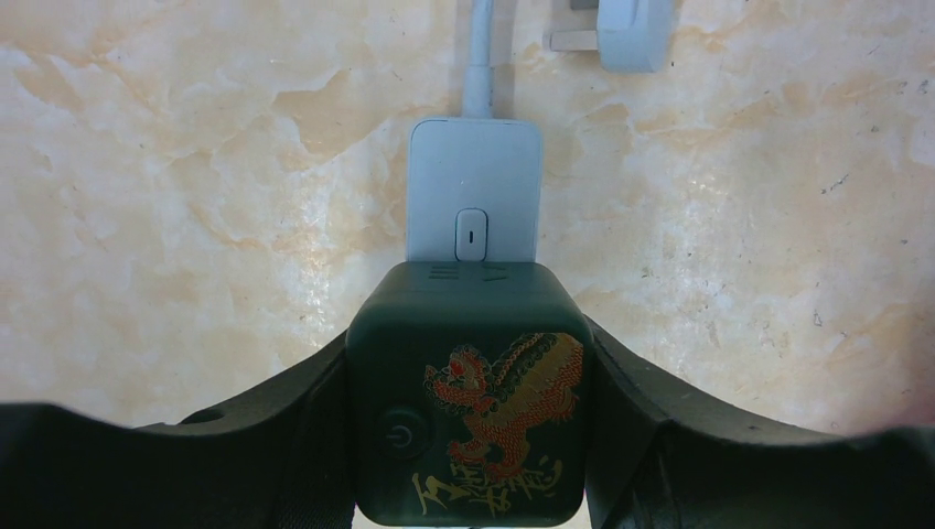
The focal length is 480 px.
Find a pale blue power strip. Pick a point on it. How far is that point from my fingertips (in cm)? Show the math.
Where the fingertips would meet: at (475, 326), depth ≈ 14.9 cm
Pale blue power strip: at (474, 182), depth ≈ 15.5 cm
Ahead = object depth − fingertip depth = 15.5 − 14.9 = 0.6 cm
Right of the fingertips ≈ 0.0 cm
Down from the fingertips ≈ -4.6 cm
Distance = √(ahead² + right² + down²) = √(0.6² + 0.0² + (-4.6)²) = 4.6 cm
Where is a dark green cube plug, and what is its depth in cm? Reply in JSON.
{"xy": [468, 380], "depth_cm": 10.7}
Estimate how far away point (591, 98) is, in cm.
17.2
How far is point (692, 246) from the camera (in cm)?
18.1
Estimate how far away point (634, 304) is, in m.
0.19
